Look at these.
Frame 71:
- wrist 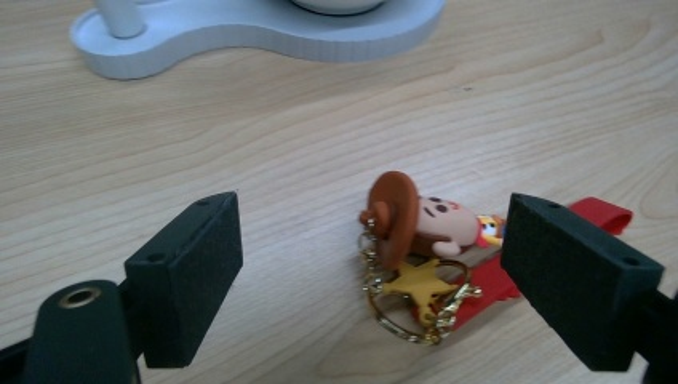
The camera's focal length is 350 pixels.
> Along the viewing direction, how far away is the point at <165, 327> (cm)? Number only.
6.9
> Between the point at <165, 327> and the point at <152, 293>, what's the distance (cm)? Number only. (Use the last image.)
0.8
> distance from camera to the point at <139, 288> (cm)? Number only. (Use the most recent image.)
6.6
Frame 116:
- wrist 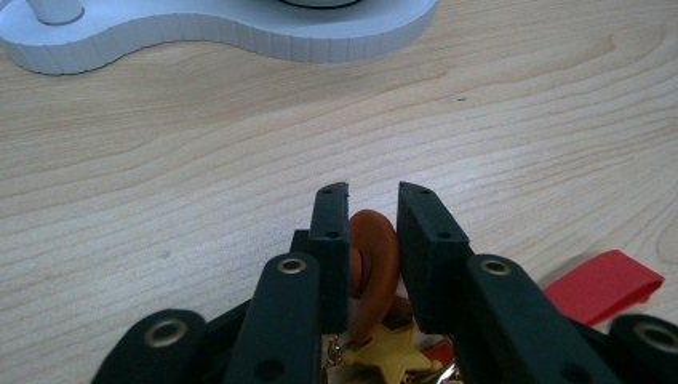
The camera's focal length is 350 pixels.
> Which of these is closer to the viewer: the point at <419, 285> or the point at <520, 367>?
point at <520, 367>
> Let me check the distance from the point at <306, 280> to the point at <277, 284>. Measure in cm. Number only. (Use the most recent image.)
0.6
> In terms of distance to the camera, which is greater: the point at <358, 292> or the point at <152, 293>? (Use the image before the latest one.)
point at <358, 292>
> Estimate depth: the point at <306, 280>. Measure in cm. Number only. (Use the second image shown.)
7.0
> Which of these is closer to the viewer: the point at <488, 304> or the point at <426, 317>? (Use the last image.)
point at <488, 304>
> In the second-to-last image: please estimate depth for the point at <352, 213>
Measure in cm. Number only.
25.3
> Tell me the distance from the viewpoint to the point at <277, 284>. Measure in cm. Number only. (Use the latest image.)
6.9
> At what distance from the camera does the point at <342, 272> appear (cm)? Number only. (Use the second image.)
8.3
